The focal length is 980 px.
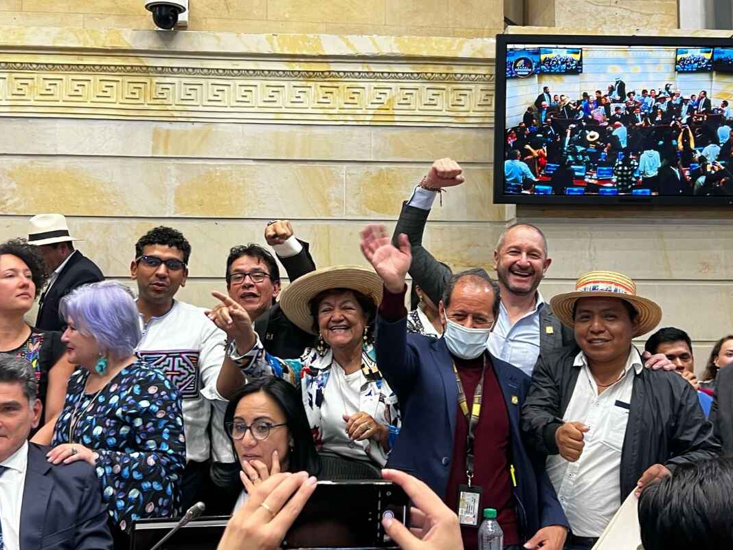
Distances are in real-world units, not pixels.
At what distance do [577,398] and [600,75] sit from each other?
13.6 feet

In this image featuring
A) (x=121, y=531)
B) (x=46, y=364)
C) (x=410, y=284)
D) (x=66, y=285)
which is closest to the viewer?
(x=121, y=531)

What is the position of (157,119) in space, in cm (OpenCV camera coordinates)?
(-163, -121, 764)

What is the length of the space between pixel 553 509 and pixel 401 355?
2.85ft

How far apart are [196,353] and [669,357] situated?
301cm

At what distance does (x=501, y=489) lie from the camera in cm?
381

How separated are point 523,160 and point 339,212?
147 cm

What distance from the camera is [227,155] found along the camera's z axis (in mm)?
7667

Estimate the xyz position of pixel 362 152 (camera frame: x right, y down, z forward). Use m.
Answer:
(-0.03, -0.97, 7.76)

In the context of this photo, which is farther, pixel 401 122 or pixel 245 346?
pixel 401 122

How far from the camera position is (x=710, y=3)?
827cm

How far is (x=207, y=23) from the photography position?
791 cm

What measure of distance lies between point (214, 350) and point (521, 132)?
150 inches

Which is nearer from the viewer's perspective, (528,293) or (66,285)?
(528,293)

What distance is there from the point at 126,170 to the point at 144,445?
4.18 metres

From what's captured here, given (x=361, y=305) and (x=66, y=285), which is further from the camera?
(x=66, y=285)

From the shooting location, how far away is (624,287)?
165 inches

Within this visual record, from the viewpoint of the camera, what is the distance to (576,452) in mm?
3644

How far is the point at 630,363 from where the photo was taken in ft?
13.4

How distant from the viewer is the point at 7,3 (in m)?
7.79

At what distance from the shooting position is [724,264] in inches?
302

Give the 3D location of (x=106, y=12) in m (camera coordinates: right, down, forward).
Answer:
(-2.08, -2.10, 7.86)

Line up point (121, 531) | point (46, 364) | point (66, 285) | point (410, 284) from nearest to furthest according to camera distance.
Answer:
1. point (121, 531)
2. point (46, 364)
3. point (66, 285)
4. point (410, 284)
